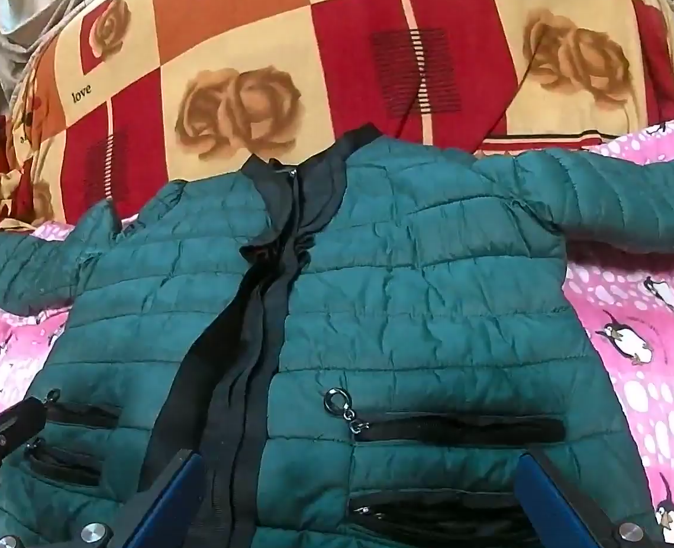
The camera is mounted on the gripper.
How far back from the lens is pixel (x=304, y=387)? Tell me briefly.
That's 7.6in.

How much distance separates the camera from pixel (x=599, y=151)? Tell me briefly.
Roughly 14.4in from the viewpoint.

Figure out whether pixel (x=571, y=508) or pixel (x=401, y=45) is nearer the camera. Tell me briefly.
Should be pixel (x=571, y=508).

Which is nearer to the camera, would you say: pixel (x=350, y=278) or pixel (x=244, y=188)? Tell me briefly.
Pixel (x=350, y=278) is closer to the camera.

